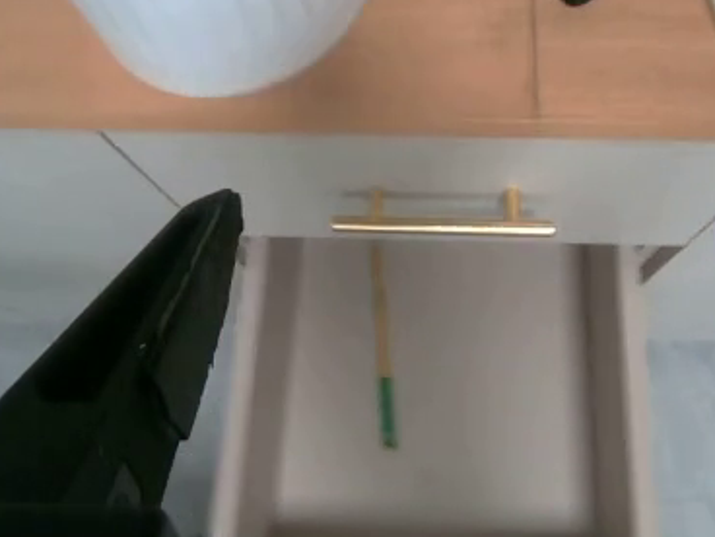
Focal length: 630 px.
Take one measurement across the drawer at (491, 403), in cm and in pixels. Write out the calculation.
Real span ~ 35.4 cm
Edges: (229, 400), (647, 405)
Apparent span = sqrt((647 - 229)**2 + (405 - 400)**2) = 418 px
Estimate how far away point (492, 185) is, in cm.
40.3
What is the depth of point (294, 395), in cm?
66.2
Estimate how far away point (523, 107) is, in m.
0.327
